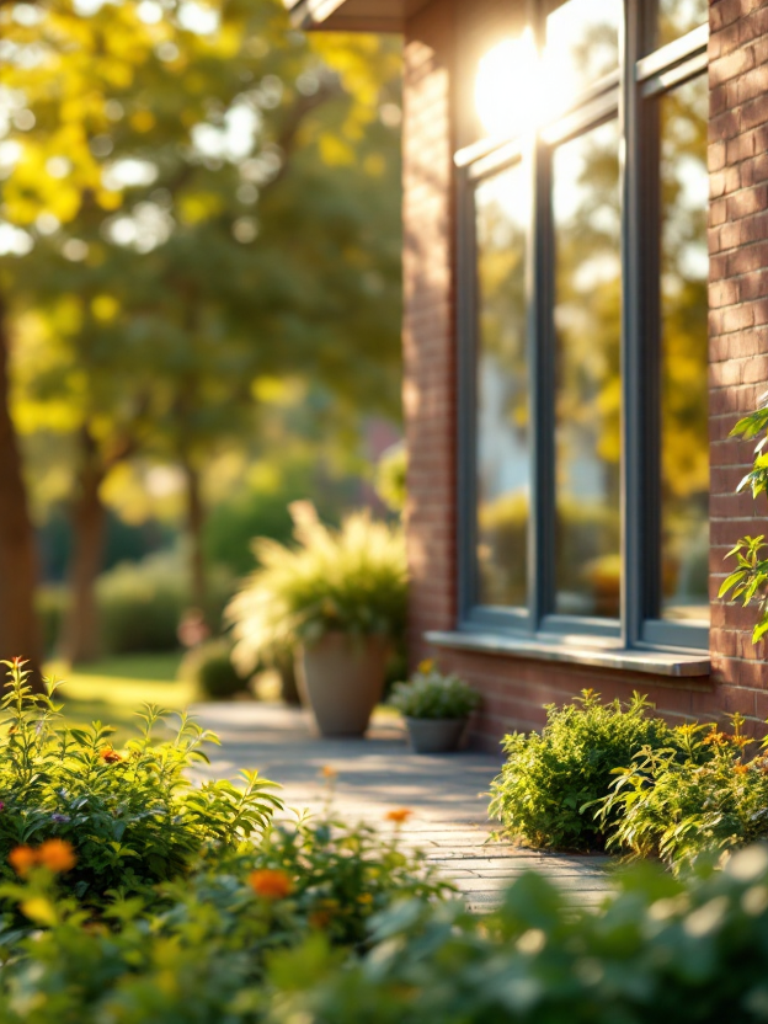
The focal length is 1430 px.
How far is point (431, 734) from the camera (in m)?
7.27
